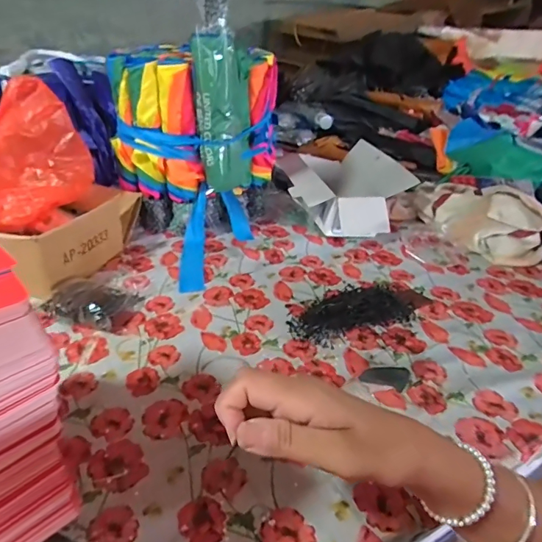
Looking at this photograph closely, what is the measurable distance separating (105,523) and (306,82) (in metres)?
1.309

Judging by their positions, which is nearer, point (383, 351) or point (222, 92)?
point (383, 351)

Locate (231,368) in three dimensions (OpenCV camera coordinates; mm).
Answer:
(-47, 113, 490)

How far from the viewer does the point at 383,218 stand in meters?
0.757

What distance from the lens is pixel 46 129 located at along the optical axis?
623 mm

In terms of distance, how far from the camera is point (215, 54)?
61.5cm

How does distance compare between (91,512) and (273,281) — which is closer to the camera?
(91,512)

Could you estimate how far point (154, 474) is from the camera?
1.250 ft

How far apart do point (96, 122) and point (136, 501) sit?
0.743 metres

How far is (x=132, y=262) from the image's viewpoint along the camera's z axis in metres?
0.701

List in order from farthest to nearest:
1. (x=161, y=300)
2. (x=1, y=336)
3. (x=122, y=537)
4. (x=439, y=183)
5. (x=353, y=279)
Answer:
(x=439, y=183) → (x=353, y=279) → (x=161, y=300) → (x=122, y=537) → (x=1, y=336)

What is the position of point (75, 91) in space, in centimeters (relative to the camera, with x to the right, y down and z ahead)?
(-40.6, -37.2, 84.7)

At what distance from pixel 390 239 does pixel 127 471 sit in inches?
23.51

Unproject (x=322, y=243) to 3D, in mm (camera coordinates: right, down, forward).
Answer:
(94, -52, 768)

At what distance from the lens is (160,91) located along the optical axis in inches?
25.61

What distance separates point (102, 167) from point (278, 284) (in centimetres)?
50.0

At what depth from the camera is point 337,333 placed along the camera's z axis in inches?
21.60

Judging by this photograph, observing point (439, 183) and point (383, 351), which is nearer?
point (383, 351)

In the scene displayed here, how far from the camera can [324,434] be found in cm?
23.0

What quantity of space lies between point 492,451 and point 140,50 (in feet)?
2.545

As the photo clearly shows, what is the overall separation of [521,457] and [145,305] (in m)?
0.476

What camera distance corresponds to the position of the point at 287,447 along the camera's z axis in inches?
9.15

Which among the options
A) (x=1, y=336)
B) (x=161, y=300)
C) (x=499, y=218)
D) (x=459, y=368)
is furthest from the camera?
(x=499, y=218)
